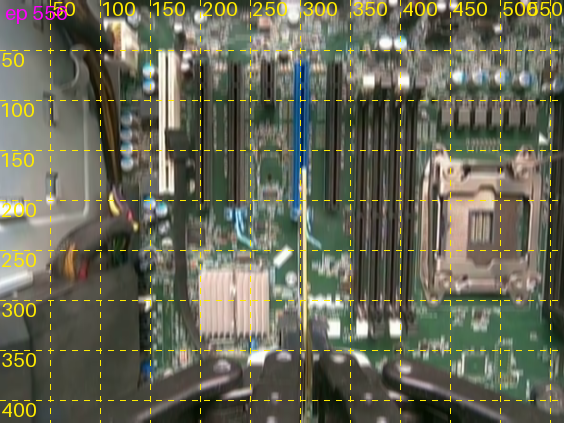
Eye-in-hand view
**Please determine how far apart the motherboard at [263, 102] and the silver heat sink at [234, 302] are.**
Around 5.0in, point to point.

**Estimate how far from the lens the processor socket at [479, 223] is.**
Maybe 9.5in.

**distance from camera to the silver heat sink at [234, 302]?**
The camera is 9.4in from the silver heat sink at [234, 302].

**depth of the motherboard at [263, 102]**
I'd say 9.0in.

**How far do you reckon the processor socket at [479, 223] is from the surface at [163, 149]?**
Just about 8.0in.

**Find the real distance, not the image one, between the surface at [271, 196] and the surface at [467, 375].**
Best guess: 7.0in.

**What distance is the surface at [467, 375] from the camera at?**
Around 9.8in.

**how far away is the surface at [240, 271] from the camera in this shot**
Somewhere near 9.5in.

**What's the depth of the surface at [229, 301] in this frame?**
Looks like 9.4in.

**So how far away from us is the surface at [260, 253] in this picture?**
It's roughly 9.6in from the lens.

